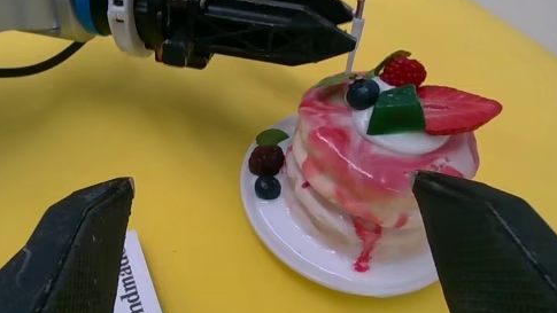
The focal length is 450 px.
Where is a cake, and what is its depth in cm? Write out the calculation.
Position in the image: (376, 126)
Edge pixels: (327, 246), (424, 71)
Size in the image = sqrt((424 - 327)^2 + (246 - 71)^2) = 200 px
Real size ≈ 9.4 cm
Distance = focal length * real size / size in the image = 450 * 9.4 / 200 = 21.1 cm
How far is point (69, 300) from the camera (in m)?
0.07
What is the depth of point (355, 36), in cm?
22.4
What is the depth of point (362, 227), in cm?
20.6
